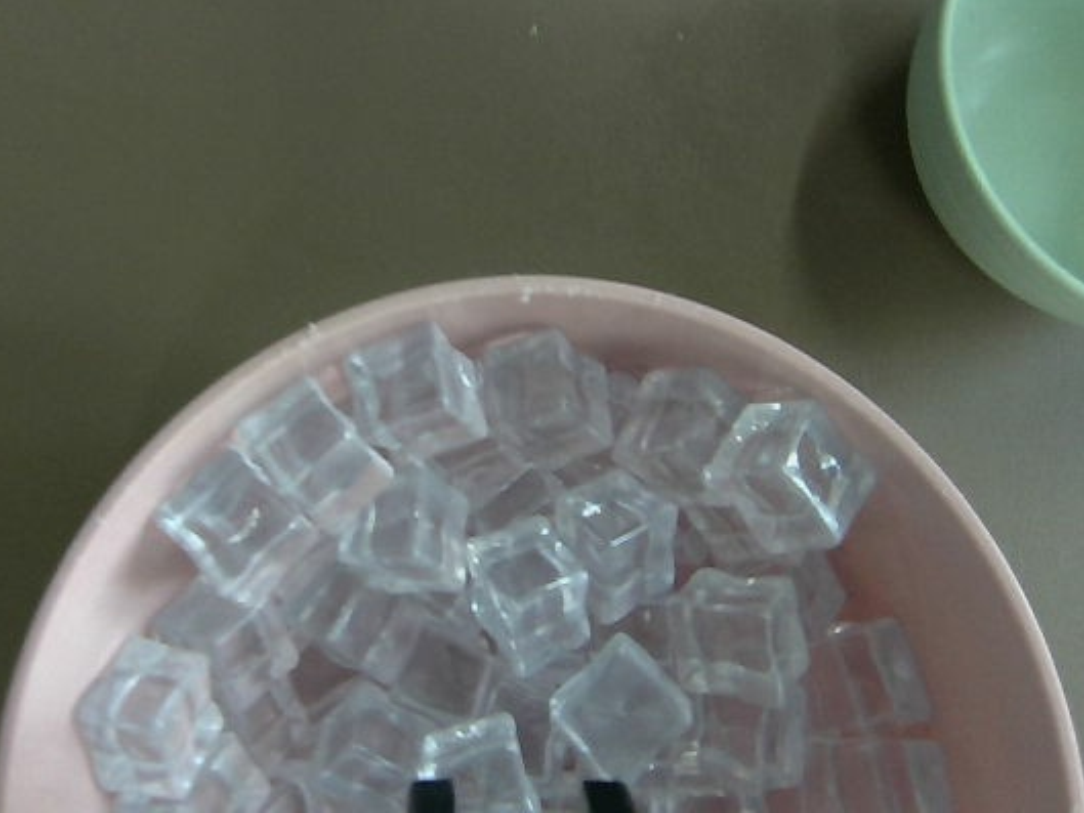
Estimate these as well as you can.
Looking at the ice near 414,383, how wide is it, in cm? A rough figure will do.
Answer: Best guess: 3 cm.
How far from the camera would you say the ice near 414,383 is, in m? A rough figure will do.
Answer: I'd say 0.20 m.
